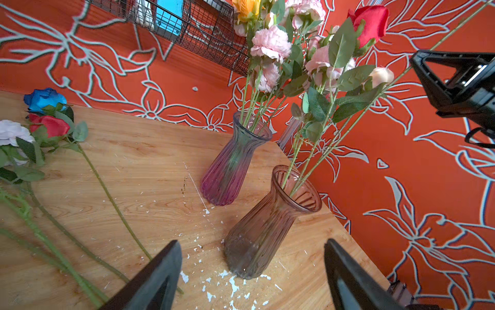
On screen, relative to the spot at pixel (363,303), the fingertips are higher.
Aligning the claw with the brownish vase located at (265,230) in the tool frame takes 0.027 metres to the right and 0.170 metres down.
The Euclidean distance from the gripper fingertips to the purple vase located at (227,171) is 0.330 metres.
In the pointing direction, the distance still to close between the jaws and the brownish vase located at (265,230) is 0.152 metres.
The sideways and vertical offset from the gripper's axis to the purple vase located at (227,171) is 0.055 metres to the left and 0.145 metres down.
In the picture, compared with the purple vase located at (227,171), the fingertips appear lower.
